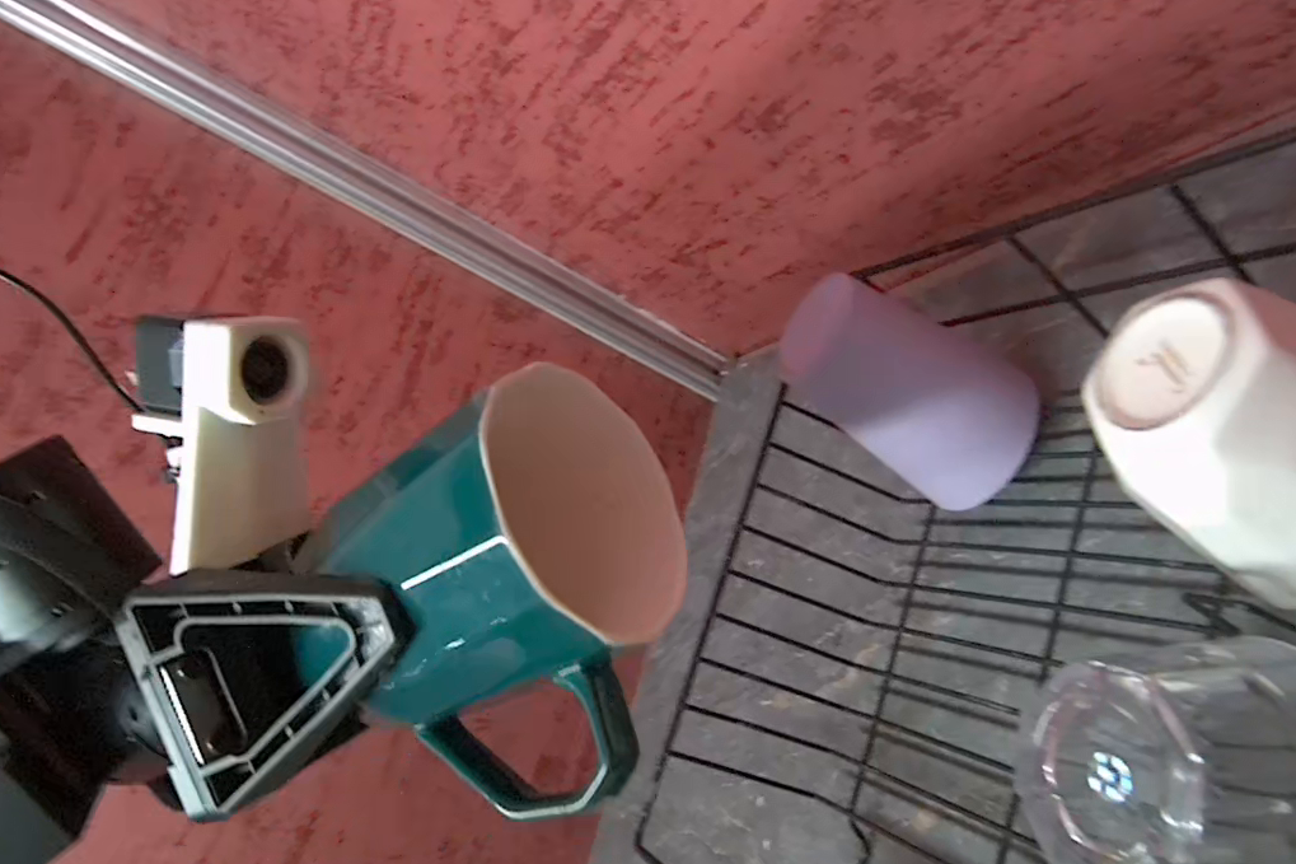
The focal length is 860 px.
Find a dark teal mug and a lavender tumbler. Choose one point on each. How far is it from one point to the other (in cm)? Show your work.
Dark teal mug: at (510, 527), depth ≈ 21.8 cm
Lavender tumbler: at (925, 395), depth ≈ 44.5 cm
Offset in the image plane ≈ 15.7 cm
Depth offset = 44.5 - 21.8 = 22.7 cm
Distance = √(offset in the image plane² + depth offset²) = √(15.7² + 22.7²) = 27.6 cm
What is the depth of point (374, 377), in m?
0.768
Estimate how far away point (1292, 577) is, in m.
0.300
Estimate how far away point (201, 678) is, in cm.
24.5
